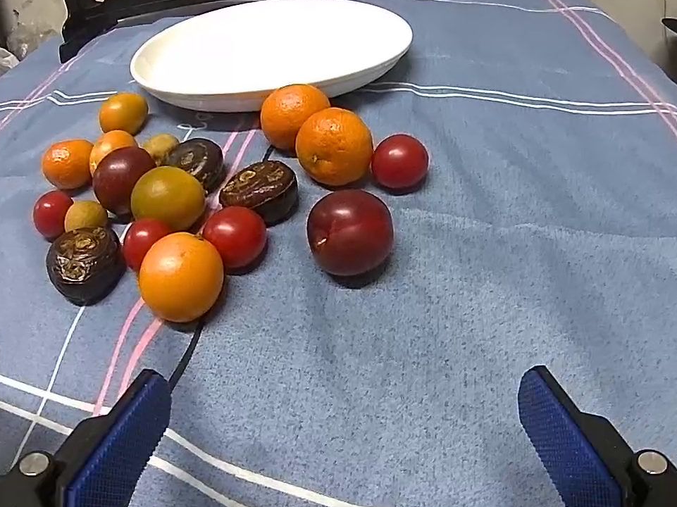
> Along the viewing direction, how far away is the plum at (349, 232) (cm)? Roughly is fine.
It's 18 centimeters away.
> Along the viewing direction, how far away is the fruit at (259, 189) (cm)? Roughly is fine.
It's 22 centimeters away.
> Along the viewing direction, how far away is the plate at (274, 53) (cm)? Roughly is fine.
It's 39 centimeters away.
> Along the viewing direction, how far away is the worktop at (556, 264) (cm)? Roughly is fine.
It's 20 centimeters away.
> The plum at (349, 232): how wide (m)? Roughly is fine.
Roughly 0.04 meters.
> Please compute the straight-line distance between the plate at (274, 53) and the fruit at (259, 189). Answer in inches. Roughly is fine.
~9 inches
